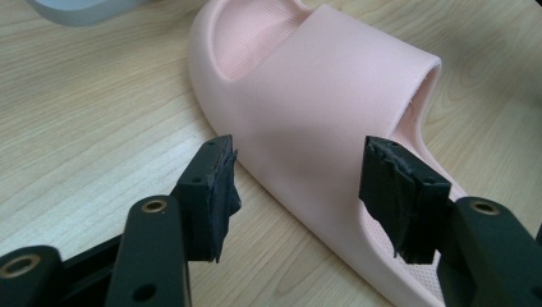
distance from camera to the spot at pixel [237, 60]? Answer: About 17.3 cm from the camera.
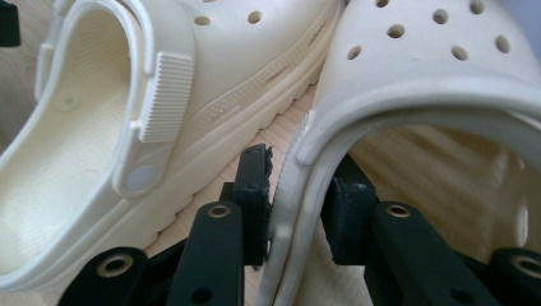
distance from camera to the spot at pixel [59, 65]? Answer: About 14.2 cm from the camera.
